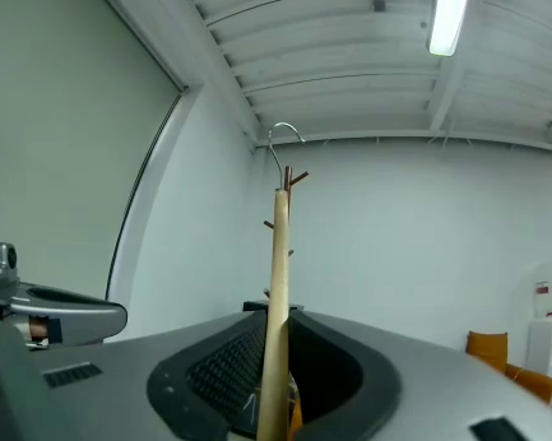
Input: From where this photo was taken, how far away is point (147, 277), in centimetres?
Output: Estimated at 92.9 cm.
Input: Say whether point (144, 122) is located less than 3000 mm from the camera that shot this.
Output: yes
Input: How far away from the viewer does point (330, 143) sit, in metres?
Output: 2.034 m from the camera.
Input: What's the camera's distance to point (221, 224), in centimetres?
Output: Around 163.8 cm.
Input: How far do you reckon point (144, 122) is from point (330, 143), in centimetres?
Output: Best guess: 179.6 cm.
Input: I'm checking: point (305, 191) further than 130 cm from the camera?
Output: yes
